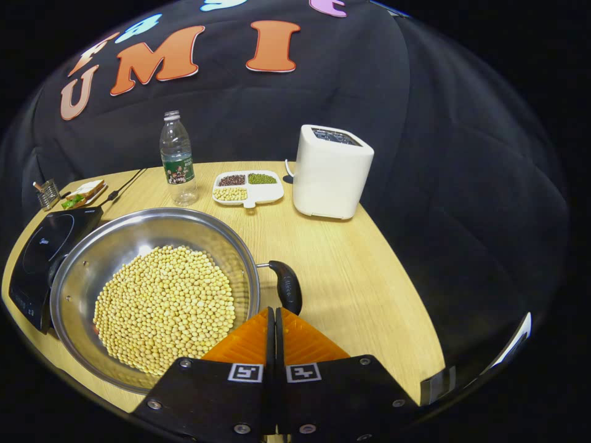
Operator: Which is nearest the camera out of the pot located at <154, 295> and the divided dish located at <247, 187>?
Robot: The pot, by the look of it.
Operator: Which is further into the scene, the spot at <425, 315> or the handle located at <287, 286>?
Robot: The spot at <425, 315> is the farther one.
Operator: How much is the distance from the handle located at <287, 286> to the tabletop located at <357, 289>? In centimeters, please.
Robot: Straight line: 13.9 cm.
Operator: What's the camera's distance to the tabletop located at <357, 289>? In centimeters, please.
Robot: 25.5 cm, roughly.
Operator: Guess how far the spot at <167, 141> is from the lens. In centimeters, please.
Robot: Its depth is about 27.1 cm.
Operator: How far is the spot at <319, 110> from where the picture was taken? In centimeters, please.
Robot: 58.2 cm.
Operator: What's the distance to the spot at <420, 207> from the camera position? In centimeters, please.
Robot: Maybe 66.0 cm.
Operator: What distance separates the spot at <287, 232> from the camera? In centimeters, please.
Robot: Depth: 34.0 cm.
